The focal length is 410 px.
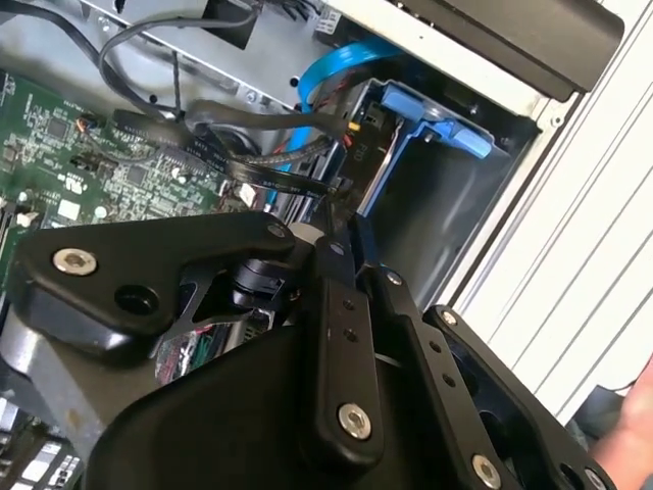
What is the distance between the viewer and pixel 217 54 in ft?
0.665

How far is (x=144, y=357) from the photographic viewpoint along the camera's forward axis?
70 millimetres

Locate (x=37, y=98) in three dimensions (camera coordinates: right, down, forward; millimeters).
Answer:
(-199, -100, 276)

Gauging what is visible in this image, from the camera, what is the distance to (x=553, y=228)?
1.128 feet

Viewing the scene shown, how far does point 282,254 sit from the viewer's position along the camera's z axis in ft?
0.357

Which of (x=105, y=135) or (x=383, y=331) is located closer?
(x=383, y=331)

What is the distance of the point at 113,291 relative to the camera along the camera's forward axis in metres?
0.069

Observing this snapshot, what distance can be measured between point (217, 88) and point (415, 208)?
0.168 meters

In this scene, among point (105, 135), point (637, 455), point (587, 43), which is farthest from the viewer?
point (637, 455)

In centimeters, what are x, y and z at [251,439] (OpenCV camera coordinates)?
(-1.2, 3.1, 6.3)

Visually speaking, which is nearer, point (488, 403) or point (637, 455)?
point (488, 403)

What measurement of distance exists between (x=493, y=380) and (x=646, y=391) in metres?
0.576

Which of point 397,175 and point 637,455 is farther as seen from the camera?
point 637,455

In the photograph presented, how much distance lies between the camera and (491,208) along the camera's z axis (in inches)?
6.69

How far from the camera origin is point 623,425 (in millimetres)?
541

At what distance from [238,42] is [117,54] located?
0.133m

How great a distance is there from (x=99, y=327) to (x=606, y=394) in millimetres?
679

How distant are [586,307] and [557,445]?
347 millimetres

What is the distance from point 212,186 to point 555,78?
0.747 ft

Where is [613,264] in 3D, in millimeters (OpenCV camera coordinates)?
(259, 19, 358)

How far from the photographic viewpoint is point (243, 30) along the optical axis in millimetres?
200

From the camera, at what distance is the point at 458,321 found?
4.73 inches

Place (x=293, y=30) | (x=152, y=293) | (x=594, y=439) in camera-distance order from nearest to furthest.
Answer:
1. (x=152, y=293)
2. (x=293, y=30)
3. (x=594, y=439)
